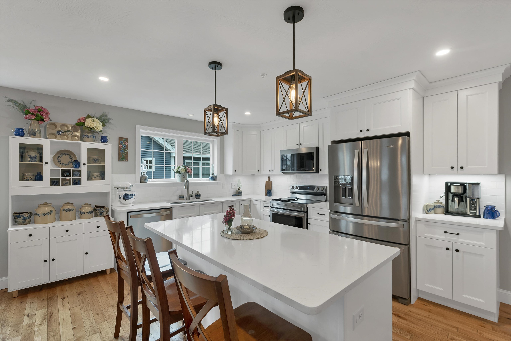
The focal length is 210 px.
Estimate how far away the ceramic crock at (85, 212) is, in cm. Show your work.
Edges: (86, 202), (86, 219)
Real size ≈ 22.7 cm
Apparent size = 219 - 202 = 17 px
Distance from the camera = focal length * real size / apparent size = 210 * 22.7 / 17 = 280.4 cm
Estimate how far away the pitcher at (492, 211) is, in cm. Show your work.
Edges: (483, 213), (500, 213)
Real size ≈ 18.0 cm
Apparent size = 500 - 483 = 17 px
Distance from the camera = focal length * real size / apparent size = 210 * 18.0 / 17 = 222.4 cm
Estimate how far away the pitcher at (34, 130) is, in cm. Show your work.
Edges: (34, 120), (34, 137)
Real size ≈ 22.2 cm
Apparent size = 137 - 120 = 17 px
Distance from the camera = focal length * real size / apparent size = 210 * 22.2 / 17 = 274.2 cm
